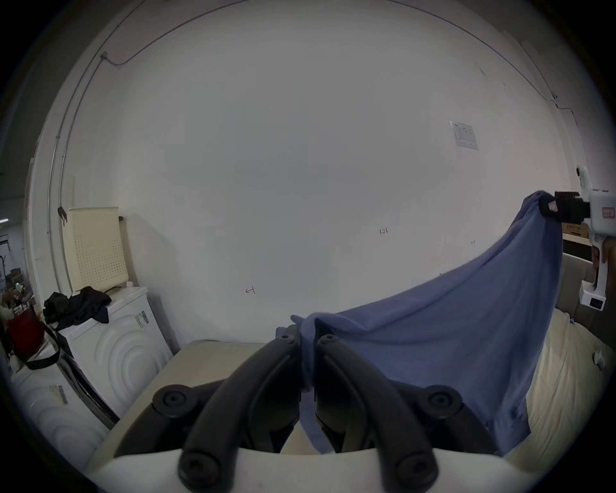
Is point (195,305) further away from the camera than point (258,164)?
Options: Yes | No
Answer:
Yes
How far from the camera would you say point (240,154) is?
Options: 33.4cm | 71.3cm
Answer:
71.3cm
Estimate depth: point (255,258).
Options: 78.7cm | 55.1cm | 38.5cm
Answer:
78.7cm
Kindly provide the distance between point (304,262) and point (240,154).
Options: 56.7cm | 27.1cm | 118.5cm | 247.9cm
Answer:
56.7cm
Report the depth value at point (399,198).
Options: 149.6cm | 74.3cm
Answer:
74.3cm
